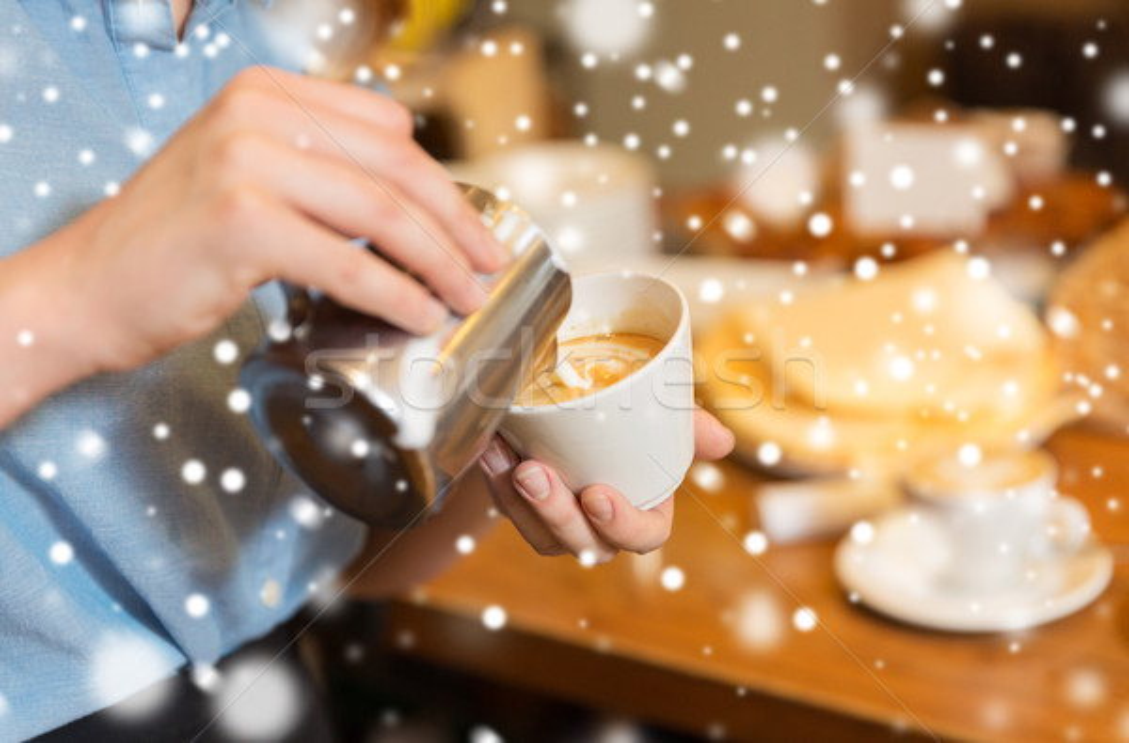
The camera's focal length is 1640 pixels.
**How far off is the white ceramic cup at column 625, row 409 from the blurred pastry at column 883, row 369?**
14.4 inches

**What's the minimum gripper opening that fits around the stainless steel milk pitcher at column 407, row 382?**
3.4 inches

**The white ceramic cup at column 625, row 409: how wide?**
3.3 inches

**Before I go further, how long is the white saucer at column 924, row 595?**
5.1 inches

